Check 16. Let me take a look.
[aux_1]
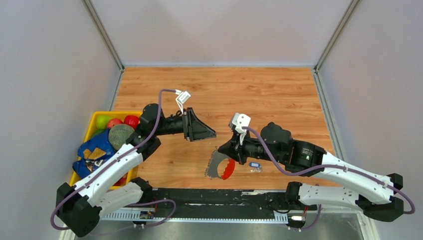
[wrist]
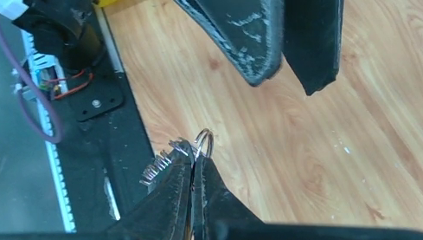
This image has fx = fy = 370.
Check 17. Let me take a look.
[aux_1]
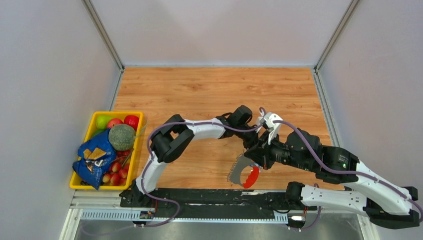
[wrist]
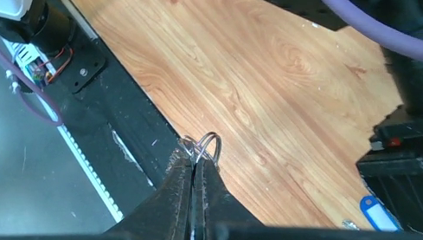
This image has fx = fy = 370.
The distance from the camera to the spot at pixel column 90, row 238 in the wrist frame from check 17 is 0.034 m.
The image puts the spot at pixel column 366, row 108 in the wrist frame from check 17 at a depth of 0.411 m.
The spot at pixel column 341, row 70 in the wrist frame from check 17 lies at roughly 0.428 m from the camera.
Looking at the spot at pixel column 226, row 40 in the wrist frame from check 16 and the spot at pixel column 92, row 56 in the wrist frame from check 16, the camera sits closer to the spot at pixel column 226, row 40 in the wrist frame from check 16.
